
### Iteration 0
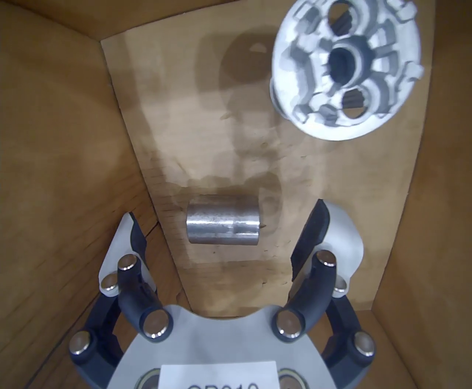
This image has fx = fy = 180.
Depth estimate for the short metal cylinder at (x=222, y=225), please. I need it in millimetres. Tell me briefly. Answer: Roughly 124 mm from the viewpoint.

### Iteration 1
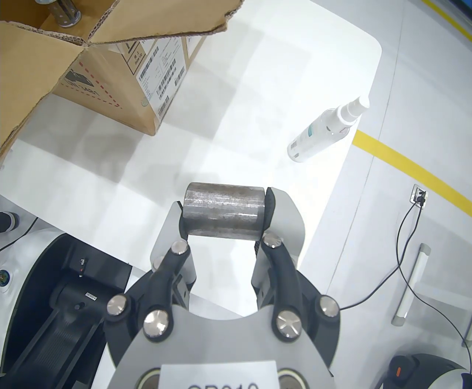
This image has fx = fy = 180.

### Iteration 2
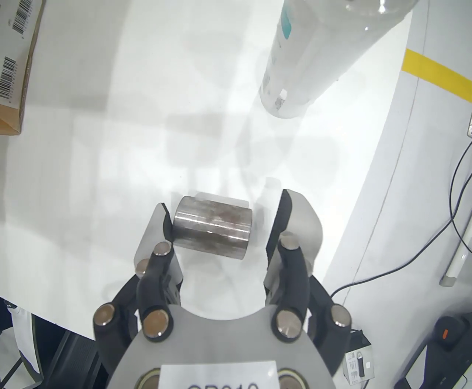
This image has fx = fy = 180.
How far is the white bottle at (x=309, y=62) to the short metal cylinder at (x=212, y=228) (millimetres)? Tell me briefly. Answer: Approximately 99 mm.
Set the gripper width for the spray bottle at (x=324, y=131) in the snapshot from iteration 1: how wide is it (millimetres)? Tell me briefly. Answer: Around 38 mm across.
